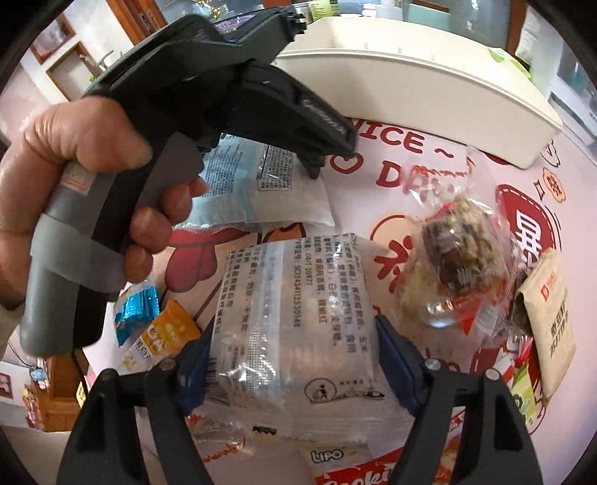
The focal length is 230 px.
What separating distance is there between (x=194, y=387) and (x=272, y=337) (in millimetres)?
35

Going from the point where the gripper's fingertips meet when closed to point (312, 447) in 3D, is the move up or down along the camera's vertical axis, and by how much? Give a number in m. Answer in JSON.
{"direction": "down", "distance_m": 0.091}

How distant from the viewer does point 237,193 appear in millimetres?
159

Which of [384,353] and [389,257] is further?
[389,257]

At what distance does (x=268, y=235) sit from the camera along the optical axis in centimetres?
17.9

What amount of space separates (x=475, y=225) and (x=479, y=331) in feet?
0.202

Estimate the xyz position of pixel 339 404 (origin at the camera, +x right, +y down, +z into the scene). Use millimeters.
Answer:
(14, 51, 66)

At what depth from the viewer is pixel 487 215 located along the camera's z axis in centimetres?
8.9

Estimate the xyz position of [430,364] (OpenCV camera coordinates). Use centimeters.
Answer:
(4.8, 3.9, 6.6)

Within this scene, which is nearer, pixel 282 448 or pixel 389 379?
pixel 389 379

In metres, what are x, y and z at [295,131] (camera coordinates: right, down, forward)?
(-0.001, -0.053, 0.086)

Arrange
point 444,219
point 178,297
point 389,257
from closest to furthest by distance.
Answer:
point 444,219 < point 389,257 < point 178,297

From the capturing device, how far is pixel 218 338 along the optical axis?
0.280 ft

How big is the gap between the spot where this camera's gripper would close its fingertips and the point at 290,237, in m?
0.070

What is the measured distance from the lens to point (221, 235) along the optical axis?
0.619 feet

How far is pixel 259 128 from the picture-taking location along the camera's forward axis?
0.085 m

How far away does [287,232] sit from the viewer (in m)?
0.177

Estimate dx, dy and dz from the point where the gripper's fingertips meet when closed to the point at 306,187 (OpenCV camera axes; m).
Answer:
(0.004, -0.086, 0.030)

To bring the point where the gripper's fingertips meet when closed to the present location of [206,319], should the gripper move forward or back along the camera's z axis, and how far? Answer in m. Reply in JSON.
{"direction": "forward", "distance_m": 0.035}

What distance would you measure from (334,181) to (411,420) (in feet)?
0.583

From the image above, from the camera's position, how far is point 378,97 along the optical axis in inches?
6.74

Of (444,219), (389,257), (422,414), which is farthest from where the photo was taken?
(389,257)

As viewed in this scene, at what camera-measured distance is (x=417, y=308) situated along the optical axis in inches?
4.52

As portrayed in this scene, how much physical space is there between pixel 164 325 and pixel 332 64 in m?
0.262

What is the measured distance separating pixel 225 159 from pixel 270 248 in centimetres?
10.7

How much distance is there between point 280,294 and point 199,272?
0.116 metres
